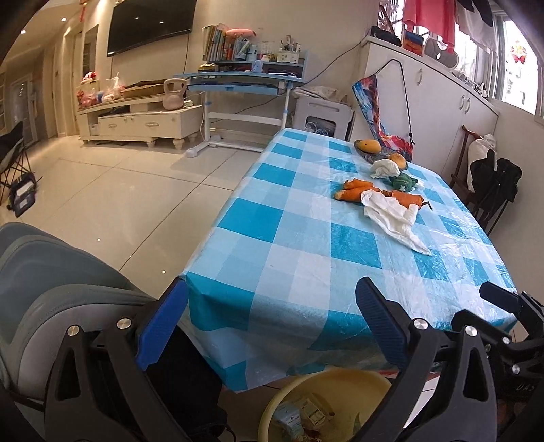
* **the blue desk at (x=237, y=82) z-depth (centimeters):** 103
* **viewer distance to the low cabinet at (x=139, y=124) (centimeters):** 129
* **sensor-to-point (x=345, y=148) distance (centimeters):** 46
